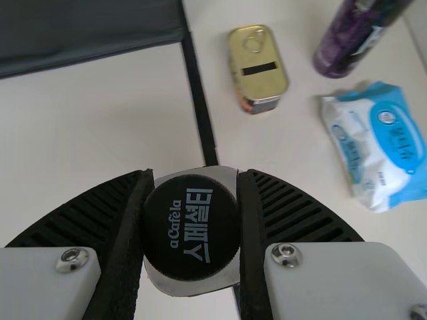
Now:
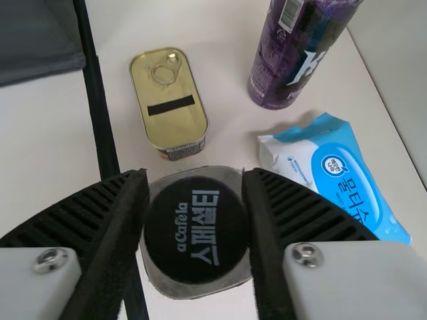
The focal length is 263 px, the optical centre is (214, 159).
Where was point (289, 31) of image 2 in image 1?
[364, 10]
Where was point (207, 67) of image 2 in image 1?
[279, 42]
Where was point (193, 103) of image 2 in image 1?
[275, 67]
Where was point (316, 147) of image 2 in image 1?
[373, 103]
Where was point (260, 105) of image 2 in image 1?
[324, 74]
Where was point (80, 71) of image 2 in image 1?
[177, 43]
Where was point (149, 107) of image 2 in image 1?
[242, 69]
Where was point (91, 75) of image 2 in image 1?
[187, 46]
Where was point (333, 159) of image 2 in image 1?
[386, 113]
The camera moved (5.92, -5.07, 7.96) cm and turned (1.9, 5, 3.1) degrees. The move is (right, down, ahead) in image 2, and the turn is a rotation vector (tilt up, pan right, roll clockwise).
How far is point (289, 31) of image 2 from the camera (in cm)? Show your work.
Match in image 1: (364, 10)
Lens distortion: small
With the camera's turn undone = (364, 10) rotated by (-1.9, -5, -3.1) degrees = (325, 21)
Disparity in x = 325 - 289 = 36 px
Pixels from centre = 325 - 214 = 111 px
Depth = (focal length × move right - pixels from centre × move ahead) / disparity = (263 × 5.92 - 111 × 7.96) / 36 = (1556.96 - 883.56) / 36 = 673.4 / 36 = 18.7 cm
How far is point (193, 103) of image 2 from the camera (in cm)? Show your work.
Match in image 1: (275, 67)
Lens distortion: small
With the camera's turn undone = (275, 67) rotated by (-1.9, -5, -3.1) degrees = (246, 76)
Disparity in x = 246 - 193 = 53 px
Pixels from centre = 246 - 214 = 32 px
Depth = (focal length × move right - pixels from centre × move ahead) / disparity = (263 × 5.92 - 32 × 7.96) / 53 = (1556.96 - 254.72) / 53 = 1302.24 / 53 = 24.6 cm
